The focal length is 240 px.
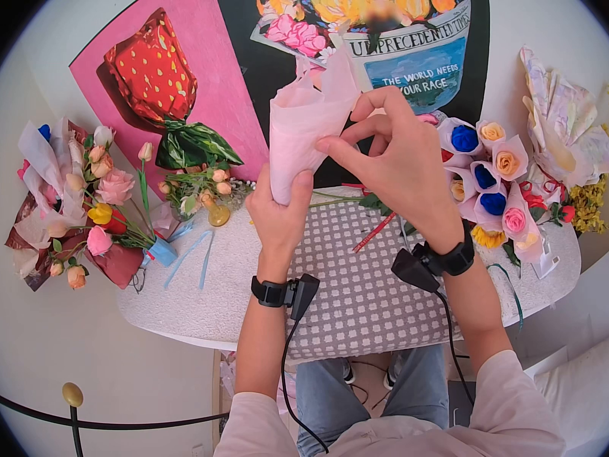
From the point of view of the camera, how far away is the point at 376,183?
0.654 feet

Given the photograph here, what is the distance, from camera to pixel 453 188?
1.342 ft

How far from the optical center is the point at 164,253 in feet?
1.587

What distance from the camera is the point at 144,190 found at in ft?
1.395

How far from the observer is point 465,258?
202mm

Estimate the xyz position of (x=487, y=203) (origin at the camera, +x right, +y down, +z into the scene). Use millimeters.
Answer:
(357, -55, 354)

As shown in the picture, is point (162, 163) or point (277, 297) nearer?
point (277, 297)

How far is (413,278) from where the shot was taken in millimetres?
238

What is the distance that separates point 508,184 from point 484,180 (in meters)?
0.124

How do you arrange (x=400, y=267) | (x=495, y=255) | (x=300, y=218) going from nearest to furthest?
(x=400, y=267), (x=300, y=218), (x=495, y=255)

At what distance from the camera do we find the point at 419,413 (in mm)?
410

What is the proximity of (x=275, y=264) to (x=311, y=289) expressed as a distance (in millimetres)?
66

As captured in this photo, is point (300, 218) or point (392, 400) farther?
point (392, 400)

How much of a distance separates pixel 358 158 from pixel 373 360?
3.397 feet

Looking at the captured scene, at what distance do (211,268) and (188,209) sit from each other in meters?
0.147

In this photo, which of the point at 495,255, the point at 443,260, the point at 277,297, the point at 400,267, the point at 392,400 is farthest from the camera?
the point at 392,400

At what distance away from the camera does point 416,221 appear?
20.2 centimetres

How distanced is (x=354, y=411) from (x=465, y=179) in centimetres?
64.9

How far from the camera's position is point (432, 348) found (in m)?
0.532

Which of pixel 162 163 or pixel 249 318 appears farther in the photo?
pixel 162 163

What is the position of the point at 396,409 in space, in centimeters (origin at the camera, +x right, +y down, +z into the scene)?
(25.1, 50.1, 46.9)

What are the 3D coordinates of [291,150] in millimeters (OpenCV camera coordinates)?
(-12, -72, 208)

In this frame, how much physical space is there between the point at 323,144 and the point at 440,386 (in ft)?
2.175
